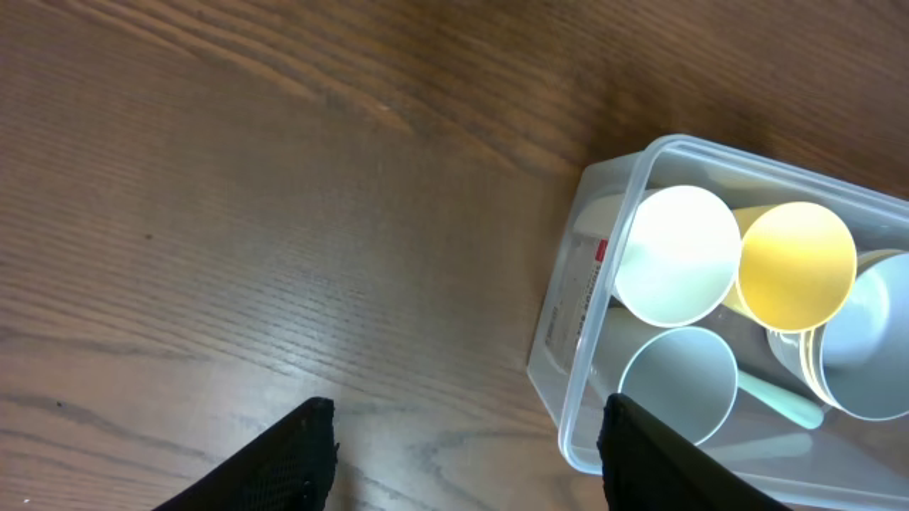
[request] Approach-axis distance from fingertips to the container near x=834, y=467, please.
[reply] 6.7 inches
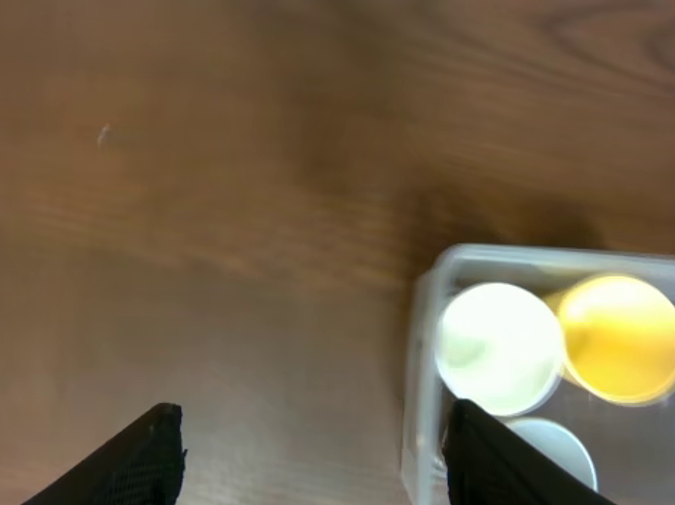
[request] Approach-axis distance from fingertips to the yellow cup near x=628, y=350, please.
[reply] 6.6 inches
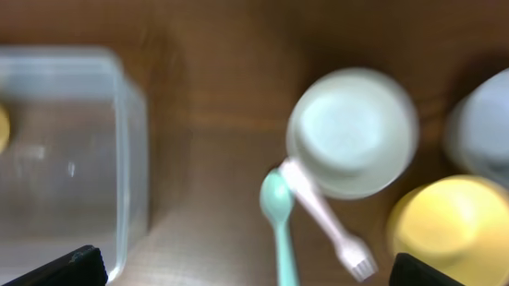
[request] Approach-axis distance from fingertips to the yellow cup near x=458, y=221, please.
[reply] 8.0 inches
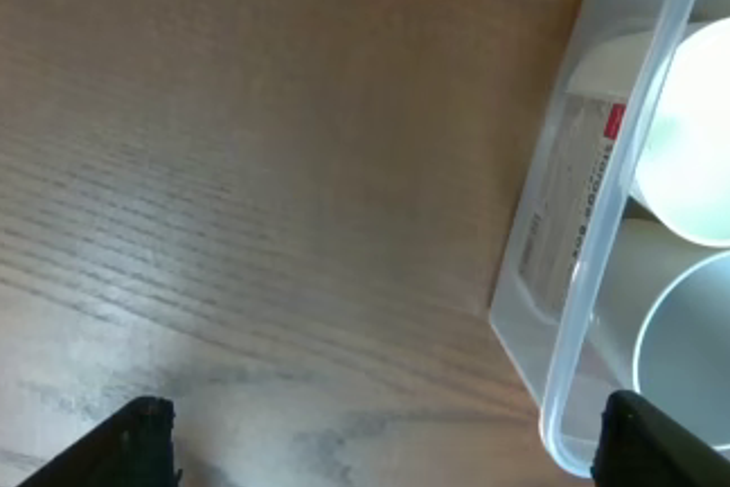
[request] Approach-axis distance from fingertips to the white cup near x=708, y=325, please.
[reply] 6.4 inches
